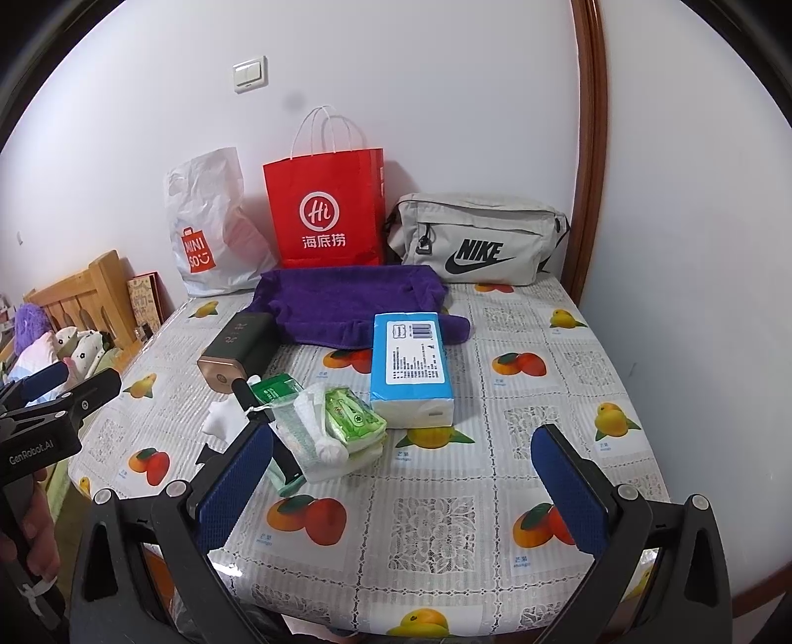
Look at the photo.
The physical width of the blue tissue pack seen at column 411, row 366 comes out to 8.8 cm.
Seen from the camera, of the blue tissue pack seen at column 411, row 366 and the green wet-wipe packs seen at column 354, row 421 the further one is the blue tissue pack.
